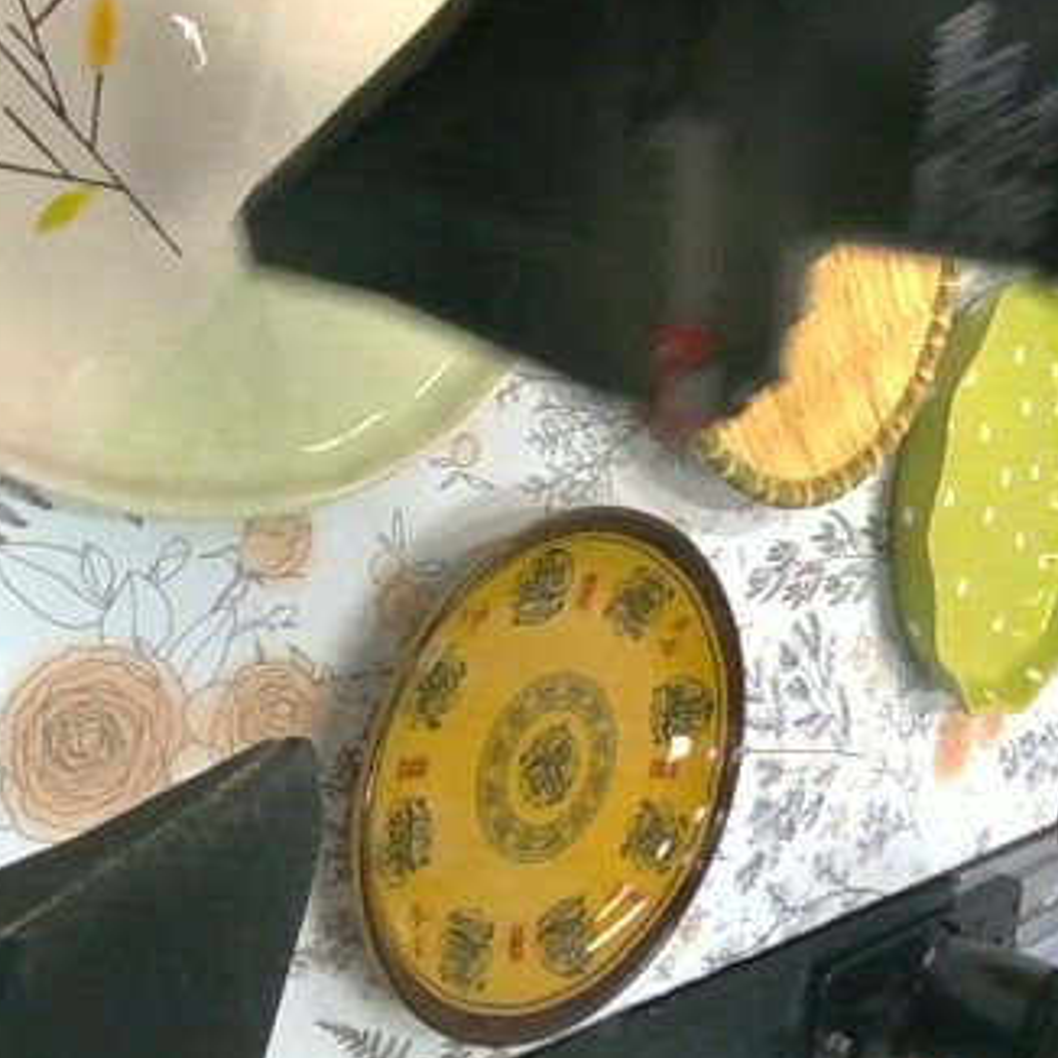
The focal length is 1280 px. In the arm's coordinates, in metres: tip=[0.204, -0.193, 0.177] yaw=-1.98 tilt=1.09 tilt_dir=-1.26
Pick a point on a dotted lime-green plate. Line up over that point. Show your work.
Dotted lime-green plate: at (1010, 455)
Going straight down, the gripper lands at: (10, 594)
Gap right in the image ≈ 0.419 m
Gap up in the image ≈ -0.013 m, after correcting for the viewing angle (in raw pixels, the point is above the landing spot)
Image right, in the arm's axes = (cos(yaw), sin(yaw)) = (cos(-1.98), sin(-1.98)) = (-0.398, -0.917)
Image up, in the arm's axes = (-sin(yaw), cos(yaw)) = (0.917, -0.398)
Move = gap right × image right + gap up × image up = 0.419 × (-0.398, -0.917) + (-0.013) × (0.917, -0.398) = (-0.179, -0.379) m
New position = tip + move = (0.204, -0.193) + (-0.179, -0.379) = (0.025, -0.572) m
Length of the move = √((-0.179)² + (-0.379)²) = 0.419 m
Already lined up (within 0.02 m)? 0.419 ≥ 0.02, so no
